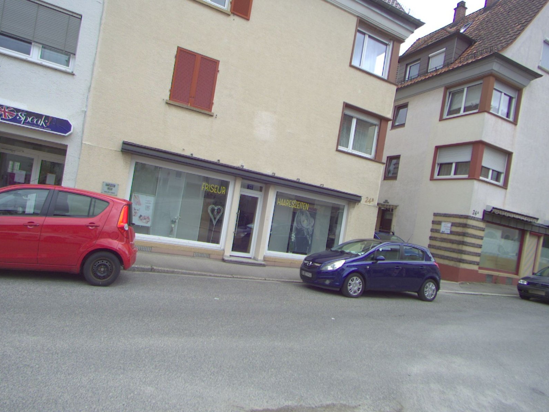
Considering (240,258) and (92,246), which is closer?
(92,246)

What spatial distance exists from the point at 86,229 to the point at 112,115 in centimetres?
446

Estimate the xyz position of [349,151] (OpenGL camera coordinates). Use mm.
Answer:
(2722, 1898, -12534)

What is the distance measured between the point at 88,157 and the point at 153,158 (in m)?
1.63

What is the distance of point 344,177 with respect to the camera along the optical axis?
12.3 meters

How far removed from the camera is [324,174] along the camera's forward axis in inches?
469

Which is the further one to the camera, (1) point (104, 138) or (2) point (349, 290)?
(1) point (104, 138)

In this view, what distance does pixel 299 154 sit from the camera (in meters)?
11.4

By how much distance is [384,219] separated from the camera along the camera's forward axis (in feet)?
66.3

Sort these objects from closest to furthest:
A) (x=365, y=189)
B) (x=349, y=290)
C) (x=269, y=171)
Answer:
1. (x=349, y=290)
2. (x=269, y=171)
3. (x=365, y=189)

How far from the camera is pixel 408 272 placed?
8.81m

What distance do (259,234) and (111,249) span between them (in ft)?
19.4

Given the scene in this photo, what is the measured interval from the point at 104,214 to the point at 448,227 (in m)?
14.8

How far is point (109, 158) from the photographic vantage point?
8.84m

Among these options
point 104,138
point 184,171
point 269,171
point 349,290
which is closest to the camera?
point 349,290

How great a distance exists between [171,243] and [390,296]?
20.7 feet

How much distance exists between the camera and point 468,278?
15.5 metres

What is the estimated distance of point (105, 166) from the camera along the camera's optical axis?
28.9 feet

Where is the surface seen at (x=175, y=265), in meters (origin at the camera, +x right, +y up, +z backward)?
(-2.54, -1.49, -8.56)

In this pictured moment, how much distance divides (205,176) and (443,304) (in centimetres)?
748

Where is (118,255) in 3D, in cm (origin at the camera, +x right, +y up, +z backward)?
(-269, -82, -567)

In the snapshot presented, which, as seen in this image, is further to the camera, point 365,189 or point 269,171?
point 365,189

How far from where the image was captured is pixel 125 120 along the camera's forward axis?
902 cm
